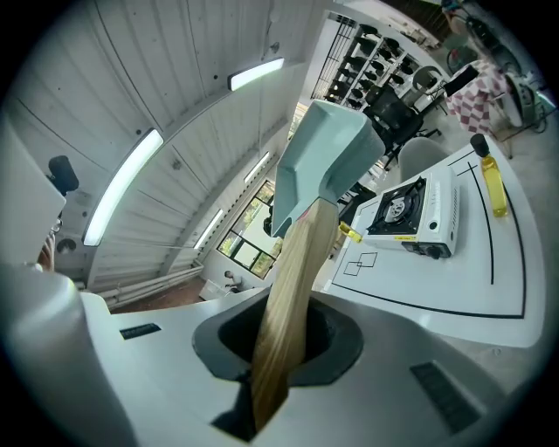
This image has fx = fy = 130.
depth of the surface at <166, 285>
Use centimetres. 231.4 cm
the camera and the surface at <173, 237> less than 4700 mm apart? Yes
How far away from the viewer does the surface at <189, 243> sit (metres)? 3.214 m
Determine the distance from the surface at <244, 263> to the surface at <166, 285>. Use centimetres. 260.2 cm
